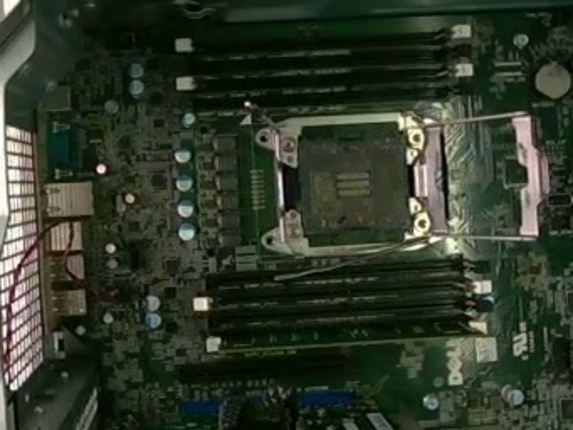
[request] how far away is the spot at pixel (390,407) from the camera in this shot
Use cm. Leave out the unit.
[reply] 37.7
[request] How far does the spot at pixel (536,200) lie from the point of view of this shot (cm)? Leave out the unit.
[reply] 32.3
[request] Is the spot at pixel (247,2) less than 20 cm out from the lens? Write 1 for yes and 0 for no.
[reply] 0
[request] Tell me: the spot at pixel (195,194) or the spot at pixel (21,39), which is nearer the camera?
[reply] spot at pixel (21,39)
